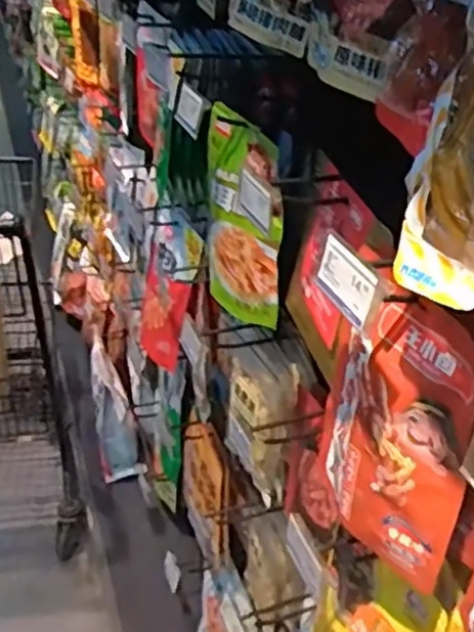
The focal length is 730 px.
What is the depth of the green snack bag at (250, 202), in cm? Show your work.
Edge pixels: (244, 119), (244, 324)
Actual span ≈ 25.5 cm
Apparent span = 324 - 119 = 205 px
Distance from the camera = focal length * actual span / apparent span = 730 * 25.5 / 205 = 90.8 cm
